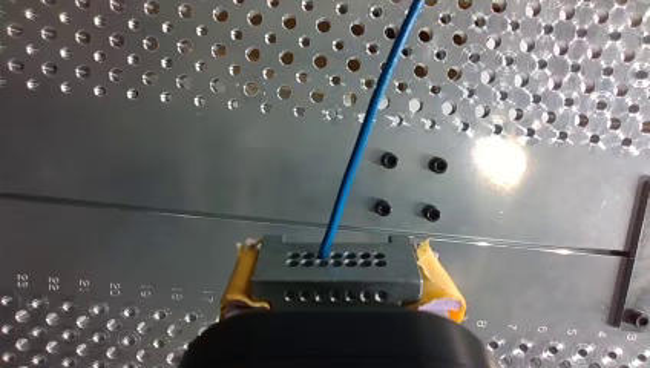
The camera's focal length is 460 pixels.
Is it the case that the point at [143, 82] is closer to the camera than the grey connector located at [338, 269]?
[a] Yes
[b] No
[b] No
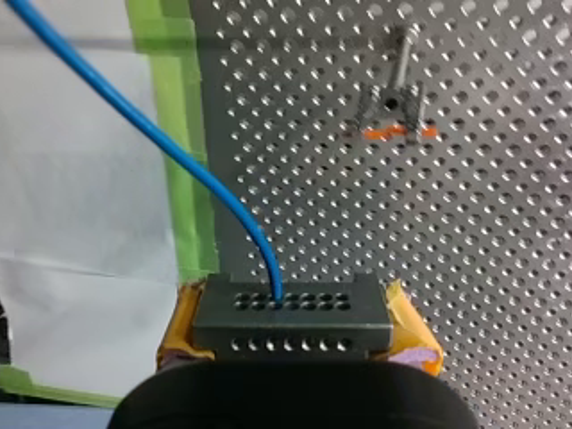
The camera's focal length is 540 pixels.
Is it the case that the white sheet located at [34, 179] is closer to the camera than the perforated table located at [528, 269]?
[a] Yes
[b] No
[b] No
